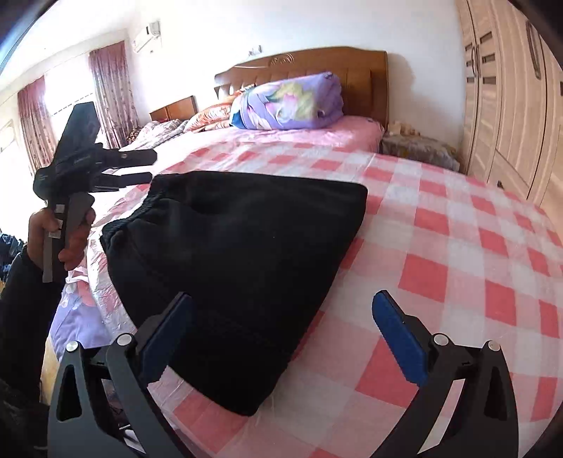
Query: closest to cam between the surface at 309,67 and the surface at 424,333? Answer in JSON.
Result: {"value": "surface at 424,333"}
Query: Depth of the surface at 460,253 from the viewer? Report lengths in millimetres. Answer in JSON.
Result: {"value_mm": 204}
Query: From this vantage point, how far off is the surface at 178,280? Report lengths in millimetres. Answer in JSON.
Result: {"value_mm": 178}
